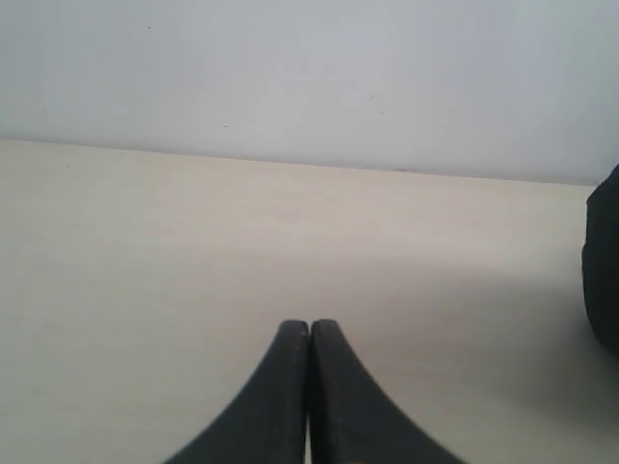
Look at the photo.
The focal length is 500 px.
<question>Find the distance between point column 120, row 344 and the camera.</question>
<answer>It's 38.8 cm away.</answer>
<question>Which one is closer up, point column 364, row 239 or point column 98, row 132?</question>
<answer>Closer: point column 364, row 239</answer>
<question>How far from the camera would you say point column 527, row 90 is?</question>
<answer>Depth: 63.6 cm.</answer>
<question>For this image, determine the depth of point column 598, row 335.</question>
<answer>39.2 cm or so.</answer>
<question>Tell me how far into the scene point column 150, row 346 sits, measured from the camera.</question>
<answer>Roughly 38.8 cm from the viewpoint.</answer>
<question>Point column 527, row 90 from point column 598, row 335, distance?</question>
<answer>Approximately 36.0 cm.</answer>
<question>i need the depth for point column 379, row 108</question>
<answer>Roughly 65.6 cm.</answer>
